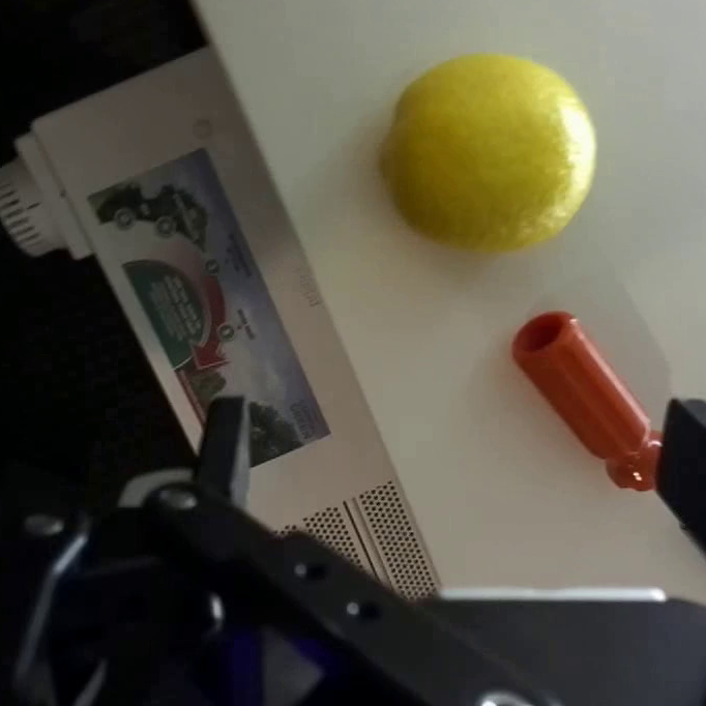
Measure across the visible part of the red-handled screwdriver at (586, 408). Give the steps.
True size: about 2.7 cm
Edge pixels: (566, 424), (622, 381)
Apparent size = sqrt((622 - 566)^2 + (424 - 381)^2) = 71 px
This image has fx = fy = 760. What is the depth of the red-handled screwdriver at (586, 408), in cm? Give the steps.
Depth = focal length * true size / apparent size = 760 * 2.7 / 71 = 28.9 cm
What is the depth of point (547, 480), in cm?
33.3
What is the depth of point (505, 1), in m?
0.28
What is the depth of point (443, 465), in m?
0.33
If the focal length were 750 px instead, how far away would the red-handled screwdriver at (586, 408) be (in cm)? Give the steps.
Depth = focal length * true size / apparent size = 750 * 2.7 / 71 = 28.5 cm
